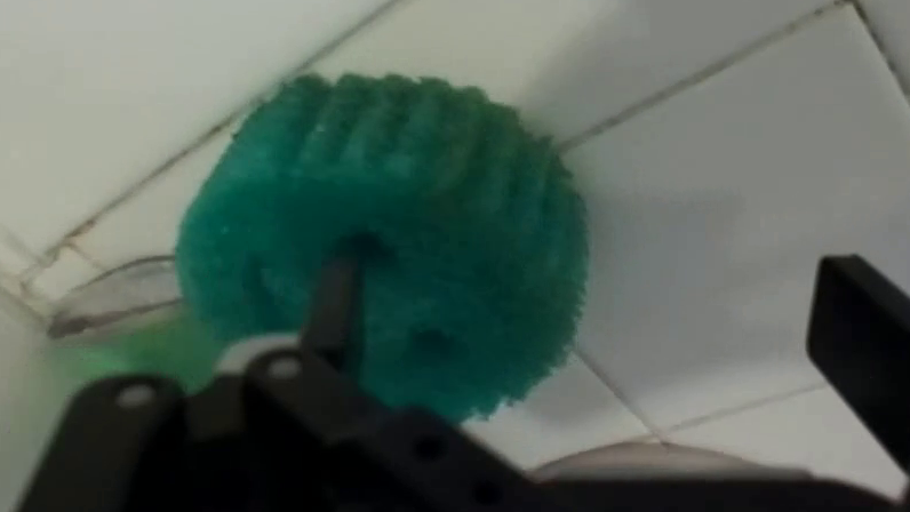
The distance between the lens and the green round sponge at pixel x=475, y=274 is 180 mm.
